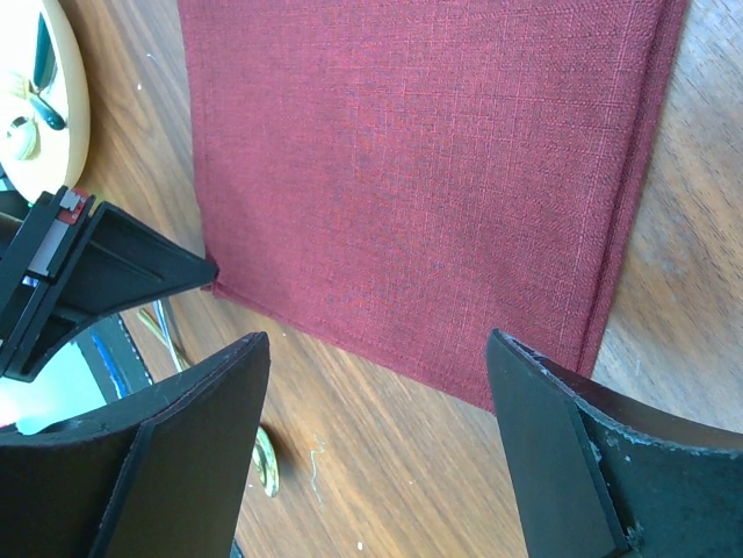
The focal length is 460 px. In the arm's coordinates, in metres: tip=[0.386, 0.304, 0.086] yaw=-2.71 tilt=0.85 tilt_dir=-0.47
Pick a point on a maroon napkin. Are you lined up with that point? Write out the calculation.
Maroon napkin: pixel (422, 169)
Spot straight below the gripper: (466, 295)
Offset right in the image ≈ -0.023 m
Offset up in the image ≈ 0.055 m
Image right, in the arm's axes = (cos(yaw), sin(yaw)) = (cos(-2.71), sin(-2.71)) = (-0.908, -0.418)
Image up, in the arm's axes = (-sin(yaw), cos(yaw)) = (0.418, -0.908)
Move = offset right × image right + offset up × image up = -0.023 × (-0.908, -0.418) + 0.055 × (0.418, -0.908) = (0.044, -0.040) m
New position = tip + move = (0.386, 0.304) + (0.044, -0.040) = (0.430, 0.264) m
Length of the move = √(0.044² + (-0.040)²) = 0.059 m
Lined up (within 0.02 m)? 0.059 ≥ 0.02, so no
